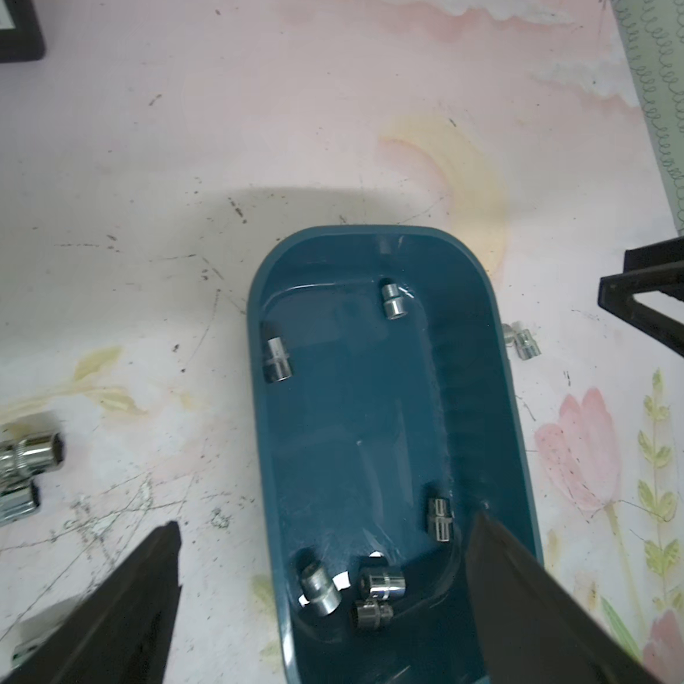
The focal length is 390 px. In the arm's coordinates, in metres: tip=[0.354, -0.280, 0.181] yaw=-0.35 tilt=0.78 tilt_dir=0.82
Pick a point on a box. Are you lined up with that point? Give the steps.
Box: pixel (508, 444)
Spot straight below the gripper: (231, 474)
Offset right in the image ≈ 0.168 m
Offset up in the image ≈ 0.015 m
Image right, in the arm's axes = (cos(yaw), sin(yaw)) = (cos(-0.35), sin(-0.35)) = (0.939, -0.343)
Image up, in the arm's axes = (-sin(yaw), cos(yaw)) = (0.343, 0.939)
Move = offset right × image right + offset up × image up = 0.168 × (0.939, -0.343) + 0.015 × (0.343, 0.939) = (0.163, -0.044) m
Goal = tip + move = (0.354, -0.280) + (0.163, -0.044) = (0.517, -0.324) m
Length of the move = √(0.163² + (-0.044)²) = 0.169 m
Lined up (within 0.02 m)? 0.169 ≥ 0.02, so no
